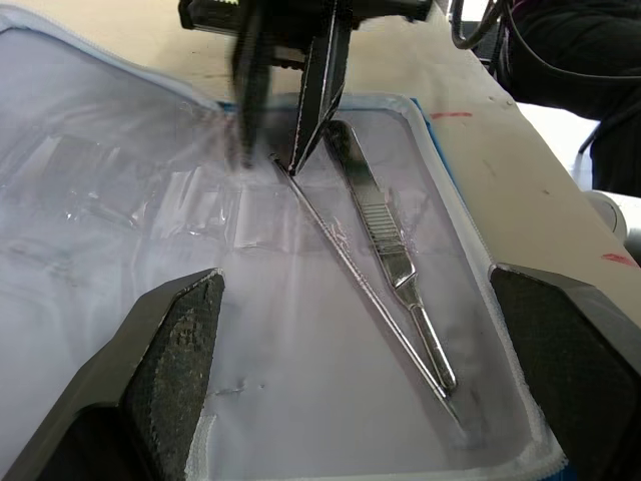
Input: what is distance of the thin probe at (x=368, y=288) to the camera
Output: around 10 cm
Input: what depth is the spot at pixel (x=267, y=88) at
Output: around 14 cm
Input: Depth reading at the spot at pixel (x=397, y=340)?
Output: around 9 cm
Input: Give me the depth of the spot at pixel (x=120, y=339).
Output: around 6 cm
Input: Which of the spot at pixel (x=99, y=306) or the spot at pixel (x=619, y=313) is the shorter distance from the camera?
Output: the spot at pixel (x=619, y=313)
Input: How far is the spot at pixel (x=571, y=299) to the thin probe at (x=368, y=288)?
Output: around 5 cm
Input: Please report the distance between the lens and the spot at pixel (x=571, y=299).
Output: around 7 cm
